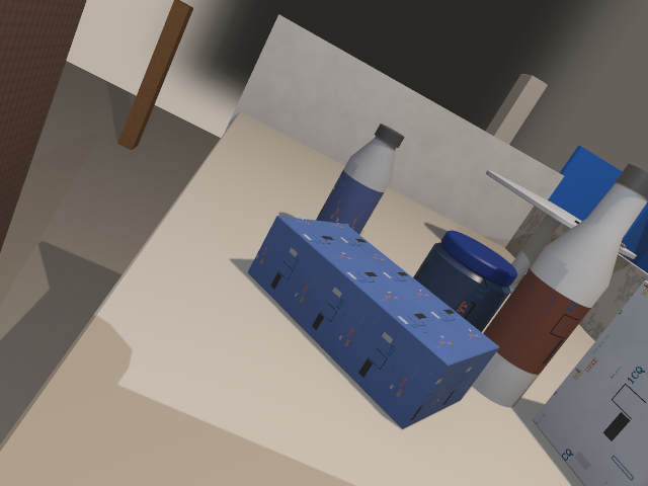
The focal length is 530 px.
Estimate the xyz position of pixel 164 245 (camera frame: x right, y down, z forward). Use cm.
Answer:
(-12.9, 0.2, 43.1)

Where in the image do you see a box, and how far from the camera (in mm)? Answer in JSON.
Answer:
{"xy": [372, 317], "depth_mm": 384}

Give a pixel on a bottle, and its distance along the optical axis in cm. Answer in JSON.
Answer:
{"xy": [559, 292], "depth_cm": 44.5}

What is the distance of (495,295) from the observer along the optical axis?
51.5 centimetres

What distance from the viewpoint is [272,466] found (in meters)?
0.277

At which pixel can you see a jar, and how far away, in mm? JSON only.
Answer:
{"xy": [467, 277], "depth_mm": 508}

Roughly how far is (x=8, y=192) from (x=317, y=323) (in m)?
0.964

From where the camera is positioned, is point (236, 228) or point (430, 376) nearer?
point (430, 376)

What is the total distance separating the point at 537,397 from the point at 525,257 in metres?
0.420

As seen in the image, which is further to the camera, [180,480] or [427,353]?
[427,353]

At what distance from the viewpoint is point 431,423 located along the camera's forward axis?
1.289 feet

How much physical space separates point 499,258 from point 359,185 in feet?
0.539

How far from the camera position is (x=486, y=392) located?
478mm

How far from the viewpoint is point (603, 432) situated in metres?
0.425

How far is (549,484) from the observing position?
1.312ft

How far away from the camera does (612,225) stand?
0.437 m

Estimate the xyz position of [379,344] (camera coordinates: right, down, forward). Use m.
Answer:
(0.039, 0.073, 0.380)

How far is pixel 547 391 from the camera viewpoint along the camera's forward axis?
1.864ft

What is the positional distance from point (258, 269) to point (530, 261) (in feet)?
2.031

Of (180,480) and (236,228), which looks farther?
(236,228)
